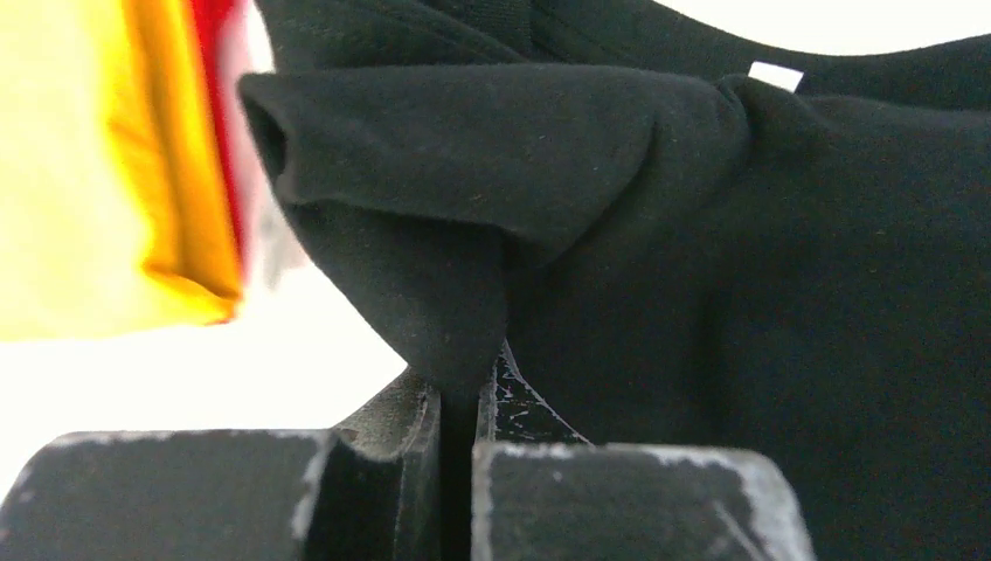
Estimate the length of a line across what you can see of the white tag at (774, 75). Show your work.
Physical size ~ 1.5 cm
Endpoints: (751, 70), (799, 82)
Size in pixels = sqrt((799 - 751)**2 + (82 - 70)**2) = 49 px
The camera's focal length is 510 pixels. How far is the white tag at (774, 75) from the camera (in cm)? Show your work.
Distance = focal length * physical size / size in pixels = 510 * 1.5 / 49 = 15.6 cm
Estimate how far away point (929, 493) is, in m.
0.165
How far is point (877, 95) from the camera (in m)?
0.151
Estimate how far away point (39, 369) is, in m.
0.331
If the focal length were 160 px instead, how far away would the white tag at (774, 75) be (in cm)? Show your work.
Distance = focal length * physical size / size in pixels = 160 * 1.5 / 49 = 4.9 cm
